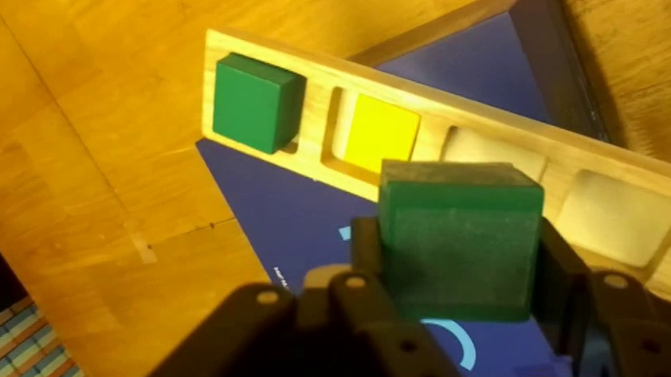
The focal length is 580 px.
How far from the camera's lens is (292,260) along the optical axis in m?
0.31

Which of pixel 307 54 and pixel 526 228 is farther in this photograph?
pixel 307 54

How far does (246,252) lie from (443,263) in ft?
1.21

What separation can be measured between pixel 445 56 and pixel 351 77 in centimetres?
3.8

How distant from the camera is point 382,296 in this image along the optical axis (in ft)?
0.39

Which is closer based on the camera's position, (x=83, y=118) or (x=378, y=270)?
(x=378, y=270)

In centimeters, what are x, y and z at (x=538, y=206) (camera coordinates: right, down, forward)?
(5.1, 0.4, 14.6)

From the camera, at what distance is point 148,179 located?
1.666ft

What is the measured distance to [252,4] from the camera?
0.39 meters

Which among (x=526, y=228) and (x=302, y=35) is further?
(x=302, y=35)

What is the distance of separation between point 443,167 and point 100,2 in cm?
37.1

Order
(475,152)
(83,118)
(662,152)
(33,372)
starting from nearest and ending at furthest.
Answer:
(475,152) < (662,152) < (83,118) < (33,372)

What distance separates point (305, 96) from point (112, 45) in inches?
10.81

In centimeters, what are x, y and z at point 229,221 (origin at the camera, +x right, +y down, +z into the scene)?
(-8.9, 2.7, 49.2)

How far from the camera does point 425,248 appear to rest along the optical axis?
0.15 meters

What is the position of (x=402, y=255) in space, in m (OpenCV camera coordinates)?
(0.017, 0.017, 0.149)

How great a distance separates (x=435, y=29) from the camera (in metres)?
0.27

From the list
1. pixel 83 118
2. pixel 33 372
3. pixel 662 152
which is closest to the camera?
pixel 662 152

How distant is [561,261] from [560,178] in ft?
0.28

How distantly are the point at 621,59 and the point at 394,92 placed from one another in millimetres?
159

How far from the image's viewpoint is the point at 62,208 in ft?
1.89

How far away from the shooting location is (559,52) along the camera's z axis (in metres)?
0.27

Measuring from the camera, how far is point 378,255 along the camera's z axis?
0.466 ft
